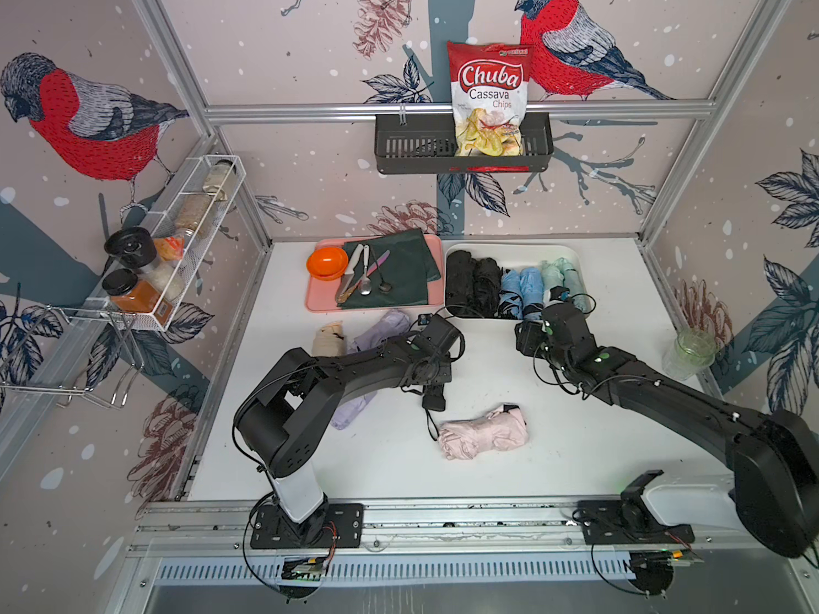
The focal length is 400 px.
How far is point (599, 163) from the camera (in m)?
1.121
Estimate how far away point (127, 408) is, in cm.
63.7
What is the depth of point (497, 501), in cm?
78.2
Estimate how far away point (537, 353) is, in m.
0.789
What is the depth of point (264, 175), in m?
1.107
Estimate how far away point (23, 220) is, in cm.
56.7
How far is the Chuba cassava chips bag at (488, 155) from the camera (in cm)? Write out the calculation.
True span ≈ 14.5 cm
Endpoints: (456, 156), (521, 154)
Apparent span = sqrt((521 - 456)^2 + (156 - 154)^2) = 65 px
Depth = focal length * true span / apparent span = 400 * 14.5 / 65 = 89.2 cm
